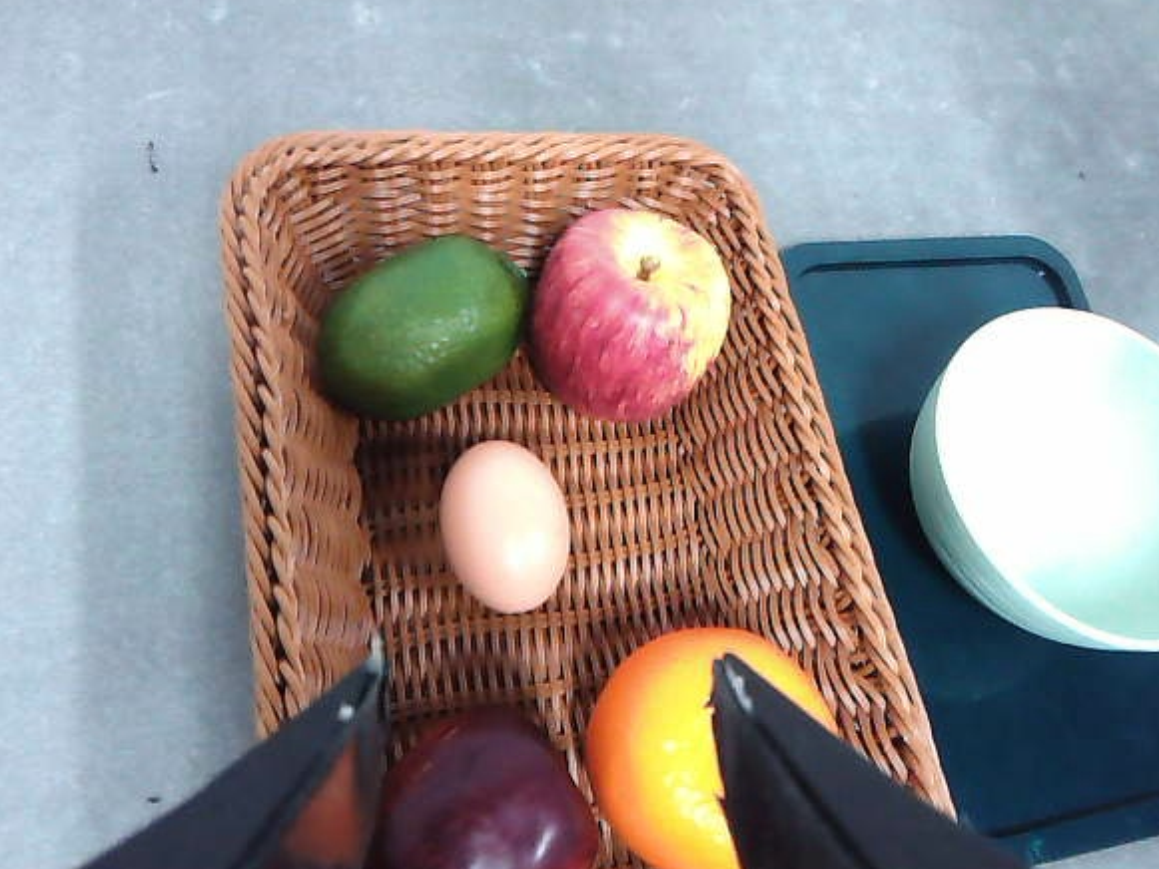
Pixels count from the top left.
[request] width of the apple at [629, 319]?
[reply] 6.8 centimeters
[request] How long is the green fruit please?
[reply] 8.2 centimeters
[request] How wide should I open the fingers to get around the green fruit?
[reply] 5.1 centimeters
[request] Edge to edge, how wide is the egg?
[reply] 4.3 centimeters
